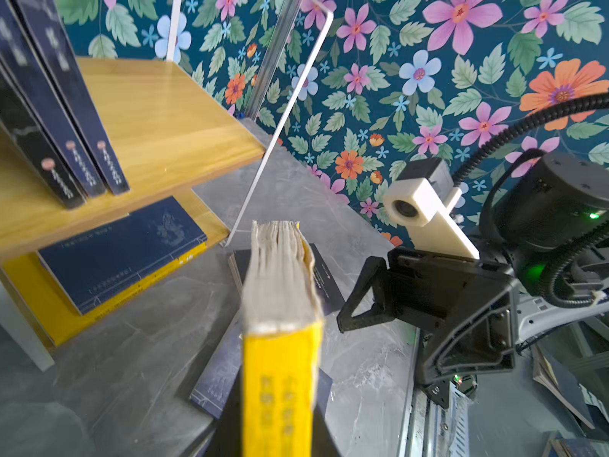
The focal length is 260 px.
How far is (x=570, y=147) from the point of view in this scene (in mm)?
630

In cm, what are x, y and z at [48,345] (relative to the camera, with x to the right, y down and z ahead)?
(-26.3, 11.3, 23.3)

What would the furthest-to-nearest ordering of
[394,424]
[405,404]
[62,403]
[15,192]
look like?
1. [394,424]
2. [62,403]
3. [15,192]
4. [405,404]

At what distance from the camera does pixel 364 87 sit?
0.739 metres

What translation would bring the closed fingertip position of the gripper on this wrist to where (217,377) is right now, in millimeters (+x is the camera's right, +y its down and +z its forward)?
(-99, 125, 215)

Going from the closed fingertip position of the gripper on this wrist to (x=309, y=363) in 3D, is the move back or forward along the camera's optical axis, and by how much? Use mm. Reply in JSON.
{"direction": "back", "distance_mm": 36}

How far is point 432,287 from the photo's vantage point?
0.236 m

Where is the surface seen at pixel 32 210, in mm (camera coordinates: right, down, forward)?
(-178, -11, 147)

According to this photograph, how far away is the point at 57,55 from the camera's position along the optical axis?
0.349ft

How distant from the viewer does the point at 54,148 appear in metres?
0.131

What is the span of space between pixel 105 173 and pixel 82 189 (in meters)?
0.019

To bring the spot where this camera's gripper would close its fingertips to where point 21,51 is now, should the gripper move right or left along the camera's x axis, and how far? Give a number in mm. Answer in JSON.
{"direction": "left", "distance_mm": 110}

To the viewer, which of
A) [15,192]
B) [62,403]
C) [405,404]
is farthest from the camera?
[62,403]

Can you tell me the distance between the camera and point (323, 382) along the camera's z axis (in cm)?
40.2

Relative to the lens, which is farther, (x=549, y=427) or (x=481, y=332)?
(x=549, y=427)

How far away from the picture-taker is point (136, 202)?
19.6 cm

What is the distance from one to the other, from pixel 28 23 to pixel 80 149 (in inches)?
2.57

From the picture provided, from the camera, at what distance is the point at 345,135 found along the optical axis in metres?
0.812

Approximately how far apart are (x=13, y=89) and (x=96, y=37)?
42.1cm

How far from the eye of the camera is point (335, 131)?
82.0cm

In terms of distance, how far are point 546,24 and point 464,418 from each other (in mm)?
741

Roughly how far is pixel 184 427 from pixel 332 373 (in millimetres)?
238

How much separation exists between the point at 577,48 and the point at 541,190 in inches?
22.26

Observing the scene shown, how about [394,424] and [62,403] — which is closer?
[62,403]

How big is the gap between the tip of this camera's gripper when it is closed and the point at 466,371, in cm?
15.1

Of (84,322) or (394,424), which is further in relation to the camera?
(394,424)

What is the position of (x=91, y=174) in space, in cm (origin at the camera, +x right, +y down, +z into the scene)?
(-14.7, -3.5, 16.0)
